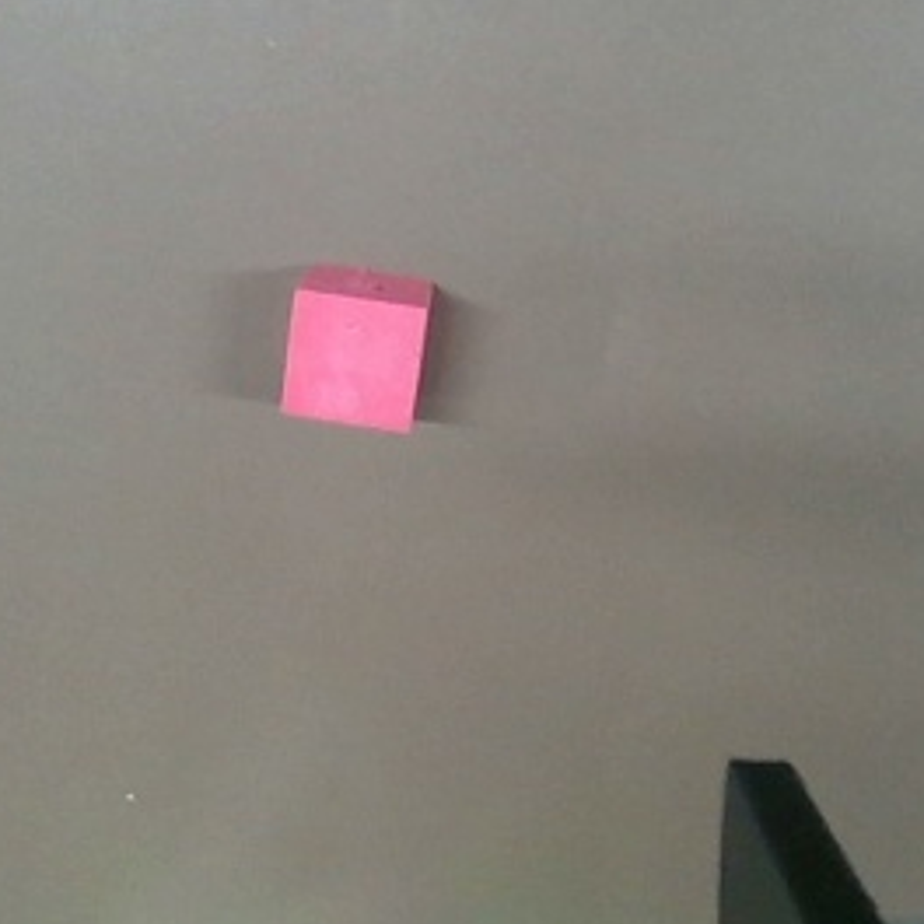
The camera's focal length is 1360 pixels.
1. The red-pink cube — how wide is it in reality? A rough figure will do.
6 centimeters
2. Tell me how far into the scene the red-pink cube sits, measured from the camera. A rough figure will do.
61 centimeters
